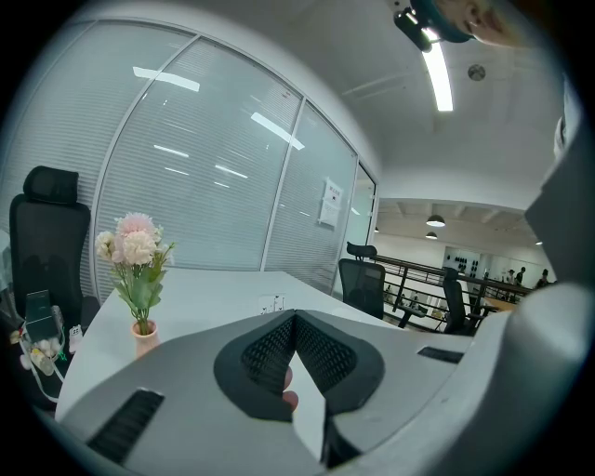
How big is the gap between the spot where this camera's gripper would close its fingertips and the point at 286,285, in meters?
0.786

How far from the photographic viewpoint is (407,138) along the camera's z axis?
7.003 feet

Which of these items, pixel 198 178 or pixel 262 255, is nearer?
pixel 198 178

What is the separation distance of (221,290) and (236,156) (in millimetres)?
802

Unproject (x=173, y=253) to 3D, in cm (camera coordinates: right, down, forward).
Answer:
(-70.9, 8.8, 63.6)

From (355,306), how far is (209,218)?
52.43 inches

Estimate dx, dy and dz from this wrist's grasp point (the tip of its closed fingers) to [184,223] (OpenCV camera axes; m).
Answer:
(-0.652, -0.134, 0.552)

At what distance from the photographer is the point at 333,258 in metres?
1.729

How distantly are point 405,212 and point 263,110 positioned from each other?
16.052 ft

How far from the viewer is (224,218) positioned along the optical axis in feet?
2.682

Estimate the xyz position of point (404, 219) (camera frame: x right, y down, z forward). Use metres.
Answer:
(3.540, -0.599, 4.003)

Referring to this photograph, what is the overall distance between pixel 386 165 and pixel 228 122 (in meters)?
3.040

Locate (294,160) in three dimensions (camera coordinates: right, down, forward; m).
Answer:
(-0.037, -0.659, 1.100)

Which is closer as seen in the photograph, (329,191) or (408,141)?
(329,191)

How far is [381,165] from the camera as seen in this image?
8.221ft

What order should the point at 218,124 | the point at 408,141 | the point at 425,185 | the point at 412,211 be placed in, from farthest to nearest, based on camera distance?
1. the point at 412,211
2. the point at 408,141
3. the point at 425,185
4. the point at 218,124

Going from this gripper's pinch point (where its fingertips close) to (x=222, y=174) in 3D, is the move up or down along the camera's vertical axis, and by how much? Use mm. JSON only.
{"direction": "up", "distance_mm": 446}

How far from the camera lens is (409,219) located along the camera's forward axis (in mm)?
3887

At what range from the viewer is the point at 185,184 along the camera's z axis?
0.629 meters

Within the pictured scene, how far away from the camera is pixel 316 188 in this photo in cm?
133.1

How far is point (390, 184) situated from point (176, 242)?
3.280m

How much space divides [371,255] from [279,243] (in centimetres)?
98.1

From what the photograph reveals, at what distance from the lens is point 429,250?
3.520m

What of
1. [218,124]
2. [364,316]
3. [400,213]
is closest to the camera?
[364,316]

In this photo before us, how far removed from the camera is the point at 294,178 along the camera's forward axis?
113.1 cm

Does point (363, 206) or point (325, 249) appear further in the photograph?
point (363, 206)

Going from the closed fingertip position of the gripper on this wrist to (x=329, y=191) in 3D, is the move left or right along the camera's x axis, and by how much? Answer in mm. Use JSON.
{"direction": "right", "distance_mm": 330}
